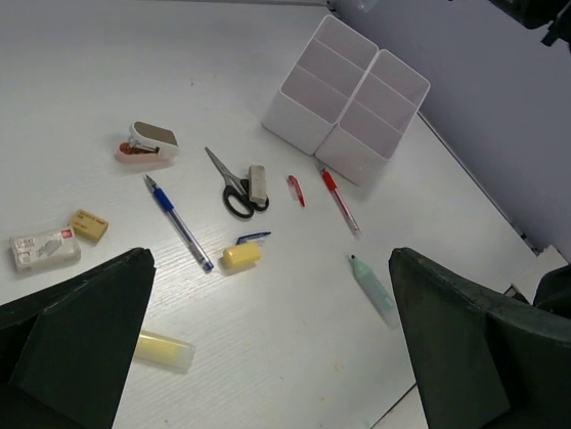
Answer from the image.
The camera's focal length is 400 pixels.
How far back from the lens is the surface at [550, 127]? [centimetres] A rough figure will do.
70
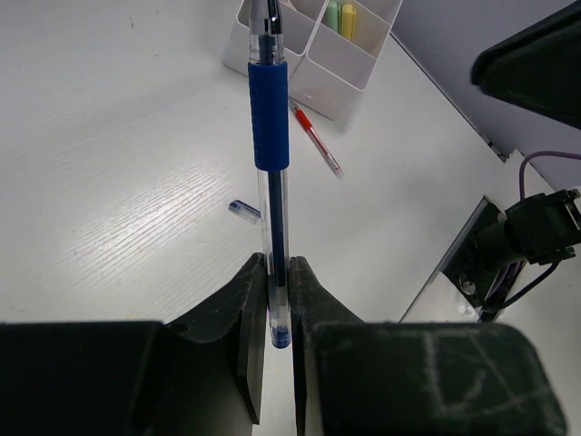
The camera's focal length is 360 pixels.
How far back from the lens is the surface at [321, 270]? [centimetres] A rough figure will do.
42
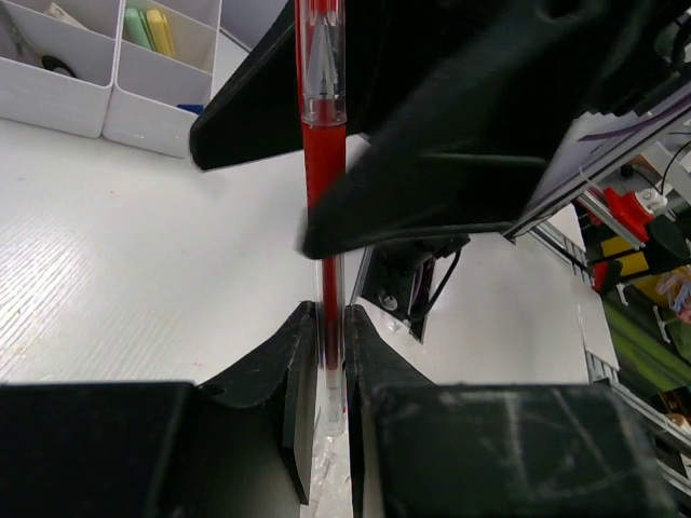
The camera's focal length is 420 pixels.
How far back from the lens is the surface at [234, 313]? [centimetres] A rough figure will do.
43
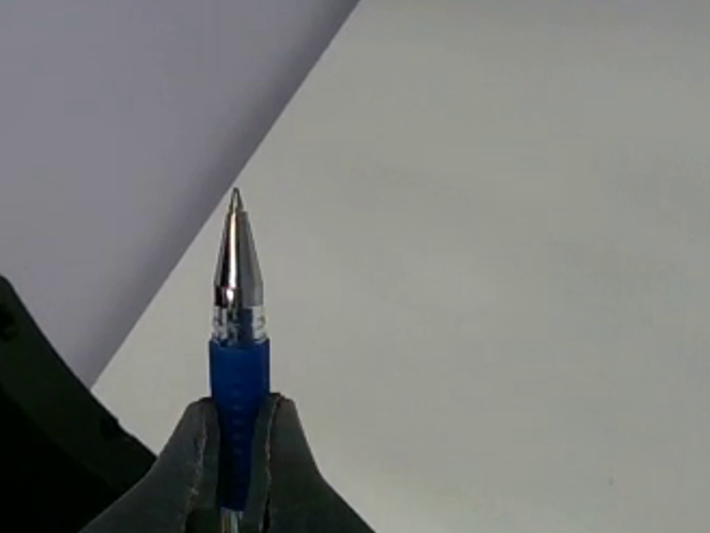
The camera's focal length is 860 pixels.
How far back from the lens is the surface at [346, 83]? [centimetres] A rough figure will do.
65
